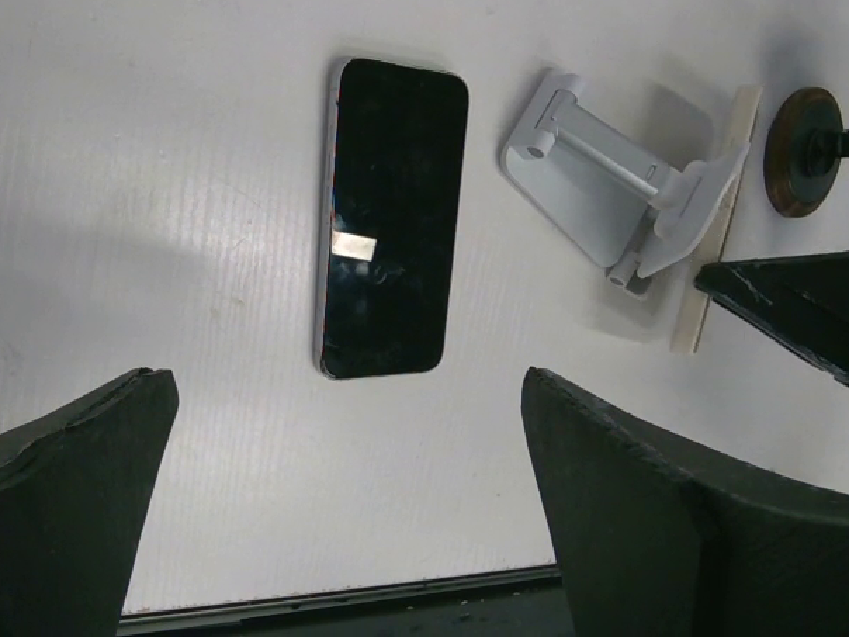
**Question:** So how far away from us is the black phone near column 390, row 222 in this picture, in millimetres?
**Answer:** The camera is 285 mm from the black phone near column 390, row 222.

